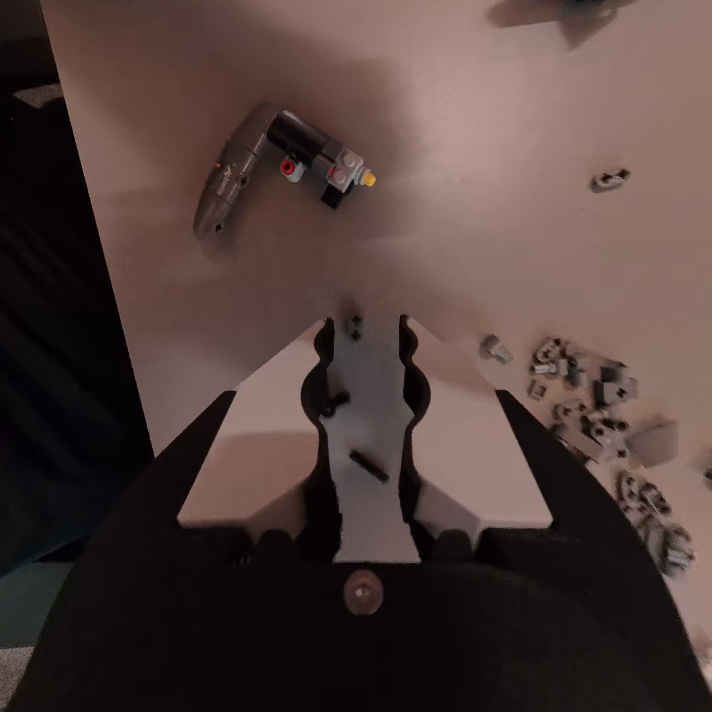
Camera distance of the grey table at (x=534, y=233), in cm? Return JSON.
=> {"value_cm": 16.2}
The small grey two-hole connector at (x=353, y=326) from the black pin at (x=367, y=466), distance, in cm? Return JSON.
=> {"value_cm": 7.3}
What's the depth of the small grey two-hole connector at (x=353, y=326) in this frame, in cm? Return JSON.
=> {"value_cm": 17.0}
please estimate depth for point (x=136, y=92)
(Unit: cm) Return JSON.
=> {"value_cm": 16.6}
depth from camera for the black pin at (x=367, y=466)
(Unit: cm) Return JSON.
=> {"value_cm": 17.9}
